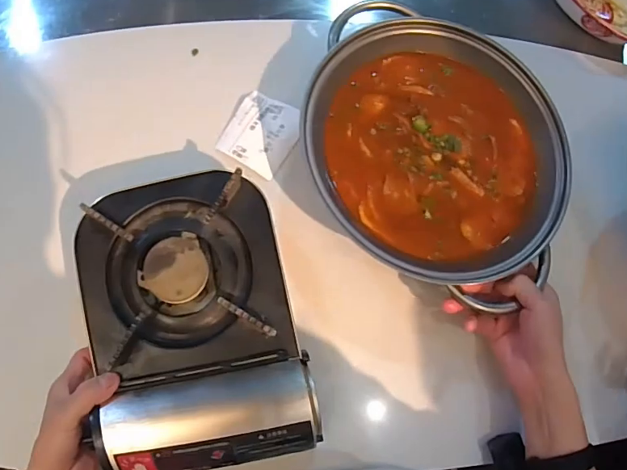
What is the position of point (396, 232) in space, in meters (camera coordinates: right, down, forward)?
(0.073, -0.003, 0.433)

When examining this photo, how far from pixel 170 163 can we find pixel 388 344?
26.9 centimetres

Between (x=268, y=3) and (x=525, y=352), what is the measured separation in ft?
1.54

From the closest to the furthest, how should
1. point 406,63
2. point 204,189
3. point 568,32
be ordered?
point 204,189 → point 406,63 → point 568,32

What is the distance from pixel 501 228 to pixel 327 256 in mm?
167

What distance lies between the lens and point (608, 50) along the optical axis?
0.60 metres

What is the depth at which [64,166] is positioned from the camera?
0.46 meters

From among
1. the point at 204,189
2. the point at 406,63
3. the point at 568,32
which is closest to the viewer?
the point at 204,189

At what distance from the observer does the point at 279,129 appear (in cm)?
47.5

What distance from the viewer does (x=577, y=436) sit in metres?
0.35

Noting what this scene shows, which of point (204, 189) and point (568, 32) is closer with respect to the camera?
point (204, 189)

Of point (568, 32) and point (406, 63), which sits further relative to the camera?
point (568, 32)

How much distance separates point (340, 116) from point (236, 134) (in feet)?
0.33

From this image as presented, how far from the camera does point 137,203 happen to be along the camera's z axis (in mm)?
403

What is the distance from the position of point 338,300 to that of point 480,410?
176 millimetres

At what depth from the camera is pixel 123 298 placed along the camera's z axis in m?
0.39

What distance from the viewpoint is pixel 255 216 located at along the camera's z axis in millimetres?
405

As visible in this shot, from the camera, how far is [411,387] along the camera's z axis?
1.433 ft

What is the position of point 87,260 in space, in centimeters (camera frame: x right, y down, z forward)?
(-18.6, 1.8, 38.0)

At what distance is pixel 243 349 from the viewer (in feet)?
1.26

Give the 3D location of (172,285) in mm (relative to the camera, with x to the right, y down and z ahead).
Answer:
(-110, 38, 374)

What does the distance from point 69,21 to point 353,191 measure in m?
0.41
